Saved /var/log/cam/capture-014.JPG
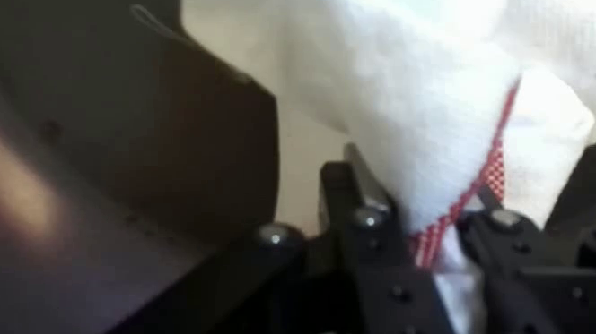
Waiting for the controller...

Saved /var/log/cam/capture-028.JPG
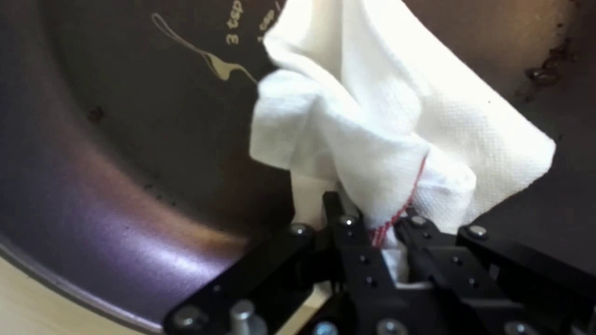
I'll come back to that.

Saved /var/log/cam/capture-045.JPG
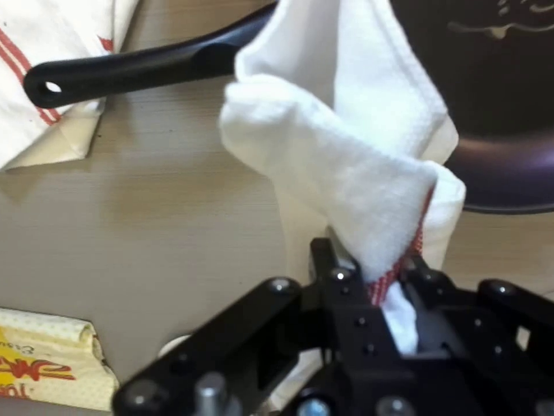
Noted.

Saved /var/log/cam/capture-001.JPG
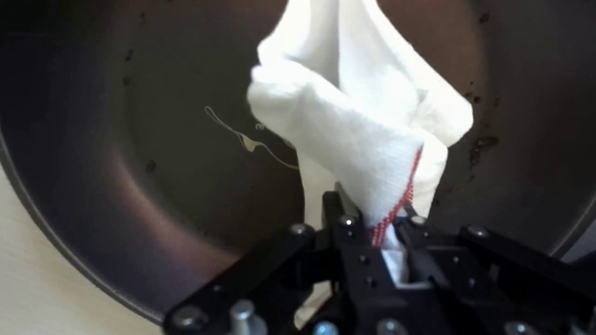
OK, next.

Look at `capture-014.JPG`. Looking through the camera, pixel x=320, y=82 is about 14.6 centimeters away.
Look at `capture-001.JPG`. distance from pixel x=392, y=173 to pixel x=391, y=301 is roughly 6.0 centimeters
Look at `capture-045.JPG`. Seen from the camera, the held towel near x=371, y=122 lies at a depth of 13.7 centimeters.
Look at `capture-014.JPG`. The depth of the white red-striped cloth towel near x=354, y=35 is 13.4 centimeters.
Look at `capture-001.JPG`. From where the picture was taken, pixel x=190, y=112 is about 21.6 centimeters away.
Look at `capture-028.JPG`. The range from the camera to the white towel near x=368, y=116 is 13.7 centimeters.
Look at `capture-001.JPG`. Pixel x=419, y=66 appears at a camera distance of 13.5 centimeters.
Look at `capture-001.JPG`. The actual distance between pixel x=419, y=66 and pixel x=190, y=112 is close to 14.2 centimeters.
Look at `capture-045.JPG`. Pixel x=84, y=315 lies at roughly 59.1 centimeters from the camera.
